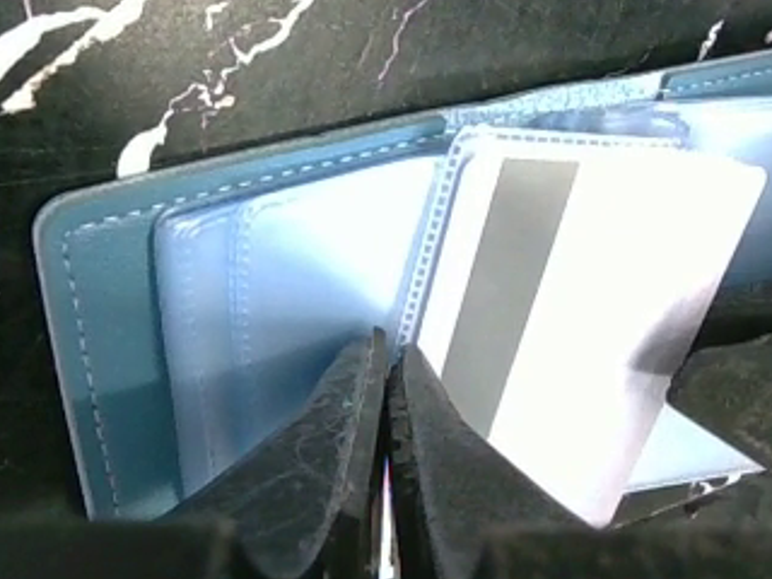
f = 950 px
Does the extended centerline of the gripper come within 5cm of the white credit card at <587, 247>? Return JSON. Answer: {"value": true}
